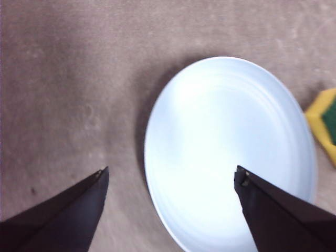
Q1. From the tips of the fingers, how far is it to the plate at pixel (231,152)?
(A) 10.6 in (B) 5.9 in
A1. B

